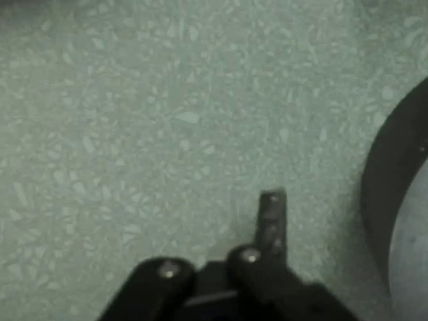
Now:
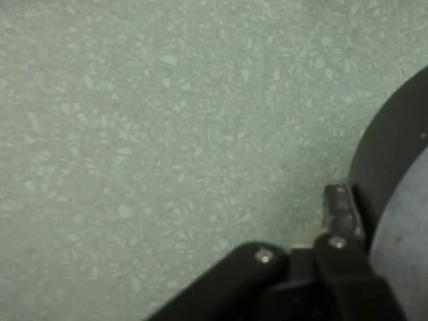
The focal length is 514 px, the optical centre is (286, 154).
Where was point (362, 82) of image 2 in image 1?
out of view
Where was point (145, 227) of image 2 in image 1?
hidden
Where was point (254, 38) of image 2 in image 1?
[296, 91]
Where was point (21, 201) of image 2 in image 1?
[5, 290]
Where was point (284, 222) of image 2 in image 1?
hidden
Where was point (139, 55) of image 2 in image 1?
[151, 113]
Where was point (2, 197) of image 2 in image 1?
out of view
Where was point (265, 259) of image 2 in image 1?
on the gripper
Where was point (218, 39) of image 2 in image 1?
[250, 92]
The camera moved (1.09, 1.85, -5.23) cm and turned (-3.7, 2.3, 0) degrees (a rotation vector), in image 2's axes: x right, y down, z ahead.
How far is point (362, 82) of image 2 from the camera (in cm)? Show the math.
In image 1: out of view, so can't triangulate
Depth by eye ≈ 24.7 cm
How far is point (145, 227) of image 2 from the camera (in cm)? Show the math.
In image 1: hidden, so can't triangulate
Depth by eye ≈ 27.0 cm
